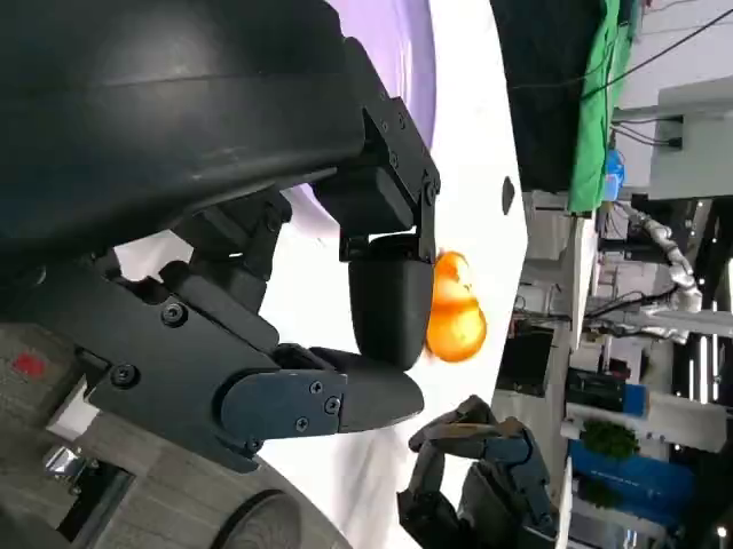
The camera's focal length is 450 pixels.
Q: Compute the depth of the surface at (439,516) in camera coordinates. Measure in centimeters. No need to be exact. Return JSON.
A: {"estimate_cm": 27}
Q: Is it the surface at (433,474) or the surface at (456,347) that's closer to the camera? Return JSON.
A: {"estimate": "surface at (433,474)"}
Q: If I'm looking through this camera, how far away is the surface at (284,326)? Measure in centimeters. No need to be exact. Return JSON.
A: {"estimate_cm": 24}
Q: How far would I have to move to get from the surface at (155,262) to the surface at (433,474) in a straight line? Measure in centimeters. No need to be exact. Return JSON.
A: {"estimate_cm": 21}
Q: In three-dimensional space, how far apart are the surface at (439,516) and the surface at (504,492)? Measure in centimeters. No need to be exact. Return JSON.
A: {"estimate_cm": 5}
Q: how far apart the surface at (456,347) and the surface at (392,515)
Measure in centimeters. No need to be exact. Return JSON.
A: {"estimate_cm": 16}
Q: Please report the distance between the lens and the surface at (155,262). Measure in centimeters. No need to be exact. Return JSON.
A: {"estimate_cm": 18}
